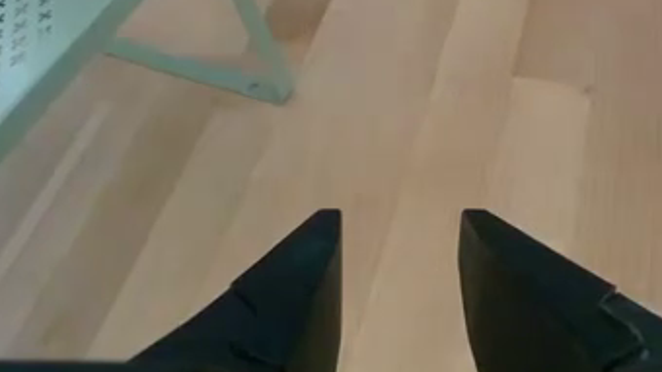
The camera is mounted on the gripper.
Query: Please tell me the depth of pixel (481, 63) as seen from the camera. I need it in m. Reply in plain English.
Result: Maybe 0.395 meters.
Query: Please tell me the depth of pixel (180, 139) as seen from the camera. I need it in m. Reply in plain English.
Result: Maybe 0.417 meters.
Query: Please tell me the depth of pixel (84, 129) as seen from the camera. I need it in m. Reply in plain English.
Result: Maybe 0.441 meters.
Query: Please tell me the depth of pixel (479, 82) as seen from the camera. I need it in m. Reply in plain English.
Result: Maybe 0.388 meters.
Query: Please tell me the depth of pixel (415, 365) as seen from the camera. I need it in m. Reply in plain English.
Result: Maybe 0.308 meters.
Query: Please tell me the depth of pixel (499, 20) as seen from the camera. I need it in m. Reply in plain English.
Result: Maybe 0.410 meters.
